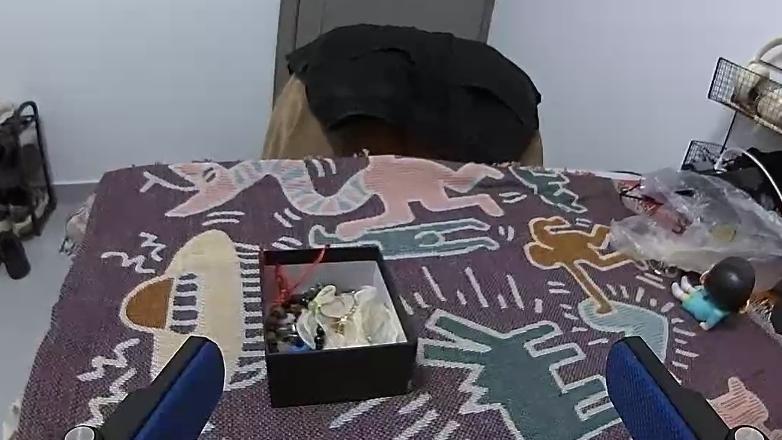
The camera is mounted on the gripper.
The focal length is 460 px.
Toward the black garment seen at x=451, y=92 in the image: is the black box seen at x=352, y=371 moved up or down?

up

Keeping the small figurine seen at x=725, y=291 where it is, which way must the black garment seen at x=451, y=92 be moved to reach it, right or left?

right

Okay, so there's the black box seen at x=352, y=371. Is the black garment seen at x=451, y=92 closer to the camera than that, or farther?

farther

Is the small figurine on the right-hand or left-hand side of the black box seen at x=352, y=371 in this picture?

right

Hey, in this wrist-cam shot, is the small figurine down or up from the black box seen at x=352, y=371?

up

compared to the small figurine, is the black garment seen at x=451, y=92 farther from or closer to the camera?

farther

